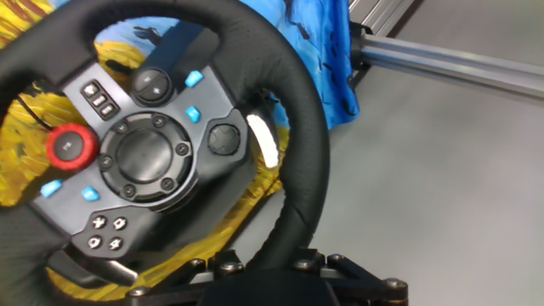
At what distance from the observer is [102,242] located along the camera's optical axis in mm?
276

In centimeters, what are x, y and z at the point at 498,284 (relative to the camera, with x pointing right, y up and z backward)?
(31.4, -18.8, -53.8)

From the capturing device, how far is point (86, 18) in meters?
0.292

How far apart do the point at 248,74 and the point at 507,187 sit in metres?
0.503

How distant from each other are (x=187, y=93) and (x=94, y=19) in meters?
0.089

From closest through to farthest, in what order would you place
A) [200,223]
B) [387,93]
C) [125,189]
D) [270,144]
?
1. [125,189]
2. [270,144]
3. [200,223]
4. [387,93]

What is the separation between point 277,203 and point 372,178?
18.8 cm

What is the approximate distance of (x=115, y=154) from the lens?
286mm

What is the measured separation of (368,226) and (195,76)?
49.2 cm

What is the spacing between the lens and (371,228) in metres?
0.679

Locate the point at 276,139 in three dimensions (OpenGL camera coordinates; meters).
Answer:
(0.002, 0.008, -0.336)

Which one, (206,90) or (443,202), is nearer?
(206,90)

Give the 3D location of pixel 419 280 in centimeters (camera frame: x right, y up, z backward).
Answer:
(22.3, -20.2, -59.1)

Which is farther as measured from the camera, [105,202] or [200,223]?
[200,223]

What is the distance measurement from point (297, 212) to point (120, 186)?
5.14 inches

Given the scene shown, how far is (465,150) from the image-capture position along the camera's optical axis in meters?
0.665

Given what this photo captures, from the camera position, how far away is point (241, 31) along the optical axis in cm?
29.1

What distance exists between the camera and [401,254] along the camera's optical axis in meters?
0.627

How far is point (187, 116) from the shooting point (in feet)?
0.975

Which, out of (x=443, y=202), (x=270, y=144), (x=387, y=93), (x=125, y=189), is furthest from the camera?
(x=387, y=93)

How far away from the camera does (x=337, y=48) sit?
0.559m

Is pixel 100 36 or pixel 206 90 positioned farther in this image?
pixel 100 36

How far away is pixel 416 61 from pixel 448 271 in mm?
319
